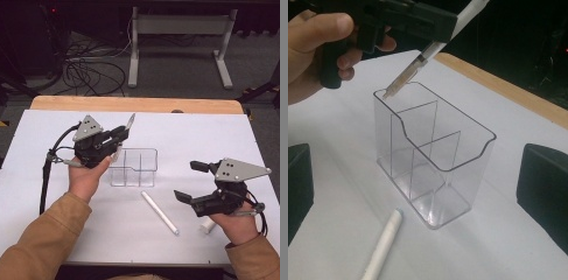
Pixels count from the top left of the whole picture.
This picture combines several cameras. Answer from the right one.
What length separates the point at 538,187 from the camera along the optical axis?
0.281 feet

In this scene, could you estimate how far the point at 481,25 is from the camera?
1.42 meters

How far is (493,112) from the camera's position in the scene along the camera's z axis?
1.533 ft

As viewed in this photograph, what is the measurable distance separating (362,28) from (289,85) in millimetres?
110

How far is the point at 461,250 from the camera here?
0.833ft

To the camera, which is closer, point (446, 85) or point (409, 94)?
point (409, 94)

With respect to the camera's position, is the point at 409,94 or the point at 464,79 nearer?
the point at 409,94

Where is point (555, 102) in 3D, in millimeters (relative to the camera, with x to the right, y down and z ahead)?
(904, -274, 1983)

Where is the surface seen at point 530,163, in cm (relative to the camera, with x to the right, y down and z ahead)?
(3.3, 0.8, 8.8)

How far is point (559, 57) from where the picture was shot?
76.17 inches

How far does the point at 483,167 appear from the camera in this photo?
9.80 inches

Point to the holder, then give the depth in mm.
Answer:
[433, 169], 220 mm

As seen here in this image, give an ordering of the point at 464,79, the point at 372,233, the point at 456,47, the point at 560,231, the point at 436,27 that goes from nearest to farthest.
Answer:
1. the point at 560,231
2. the point at 436,27
3. the point at 372,233
4. the point at 464,79
5. the point at 456,47

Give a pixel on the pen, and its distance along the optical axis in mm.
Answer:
(421, 62), 248 mm

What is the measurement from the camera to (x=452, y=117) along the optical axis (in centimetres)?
27.3

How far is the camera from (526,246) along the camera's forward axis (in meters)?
0.27

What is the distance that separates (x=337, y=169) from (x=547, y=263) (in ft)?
0.81

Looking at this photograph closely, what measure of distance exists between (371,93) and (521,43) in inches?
52.56

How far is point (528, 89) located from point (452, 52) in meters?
0.74
